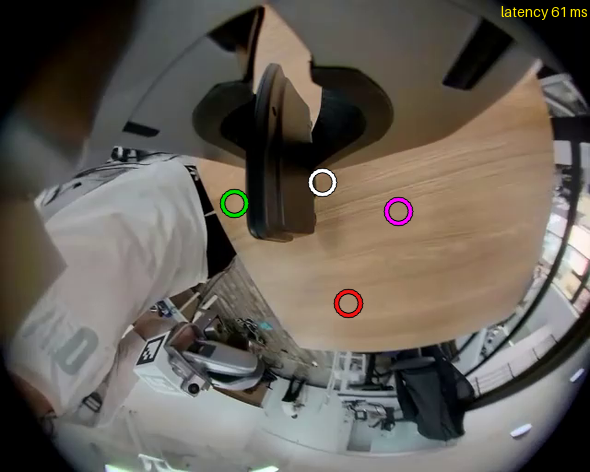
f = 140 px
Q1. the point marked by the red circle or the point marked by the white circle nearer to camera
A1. point marked by the white circle

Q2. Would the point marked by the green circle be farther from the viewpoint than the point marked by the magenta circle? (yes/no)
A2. Yes

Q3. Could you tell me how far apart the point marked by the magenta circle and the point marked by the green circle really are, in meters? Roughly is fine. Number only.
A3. 0.33

